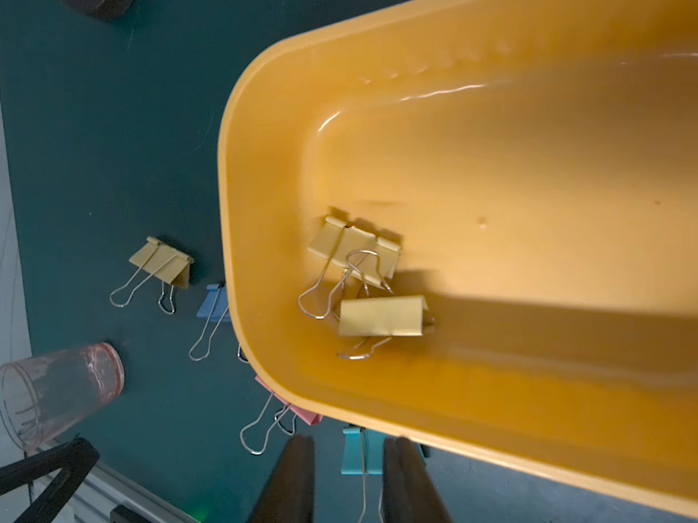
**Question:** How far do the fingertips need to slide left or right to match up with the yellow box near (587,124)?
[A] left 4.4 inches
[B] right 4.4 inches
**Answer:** B

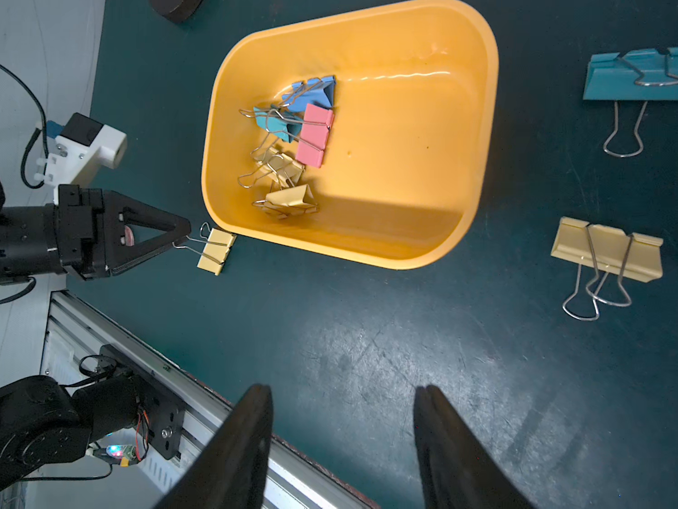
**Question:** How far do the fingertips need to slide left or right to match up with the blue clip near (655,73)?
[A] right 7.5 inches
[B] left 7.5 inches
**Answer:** A

